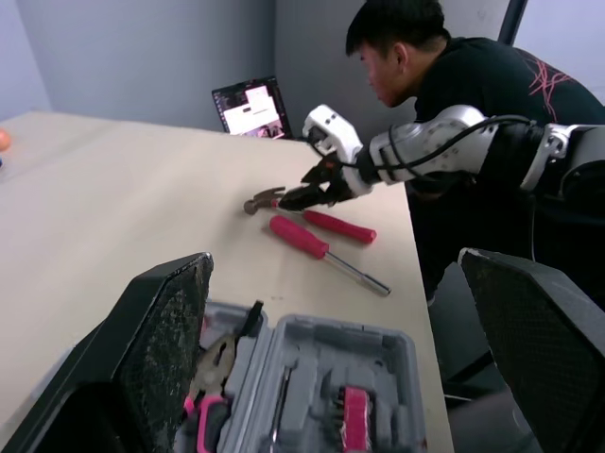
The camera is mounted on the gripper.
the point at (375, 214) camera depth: 52.0 cm
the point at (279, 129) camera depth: 113.7 cm
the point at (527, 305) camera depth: 7.3 cm
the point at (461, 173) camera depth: 38.8 cm
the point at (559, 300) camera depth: 6.6 cm
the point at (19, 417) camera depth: 25.9 cm
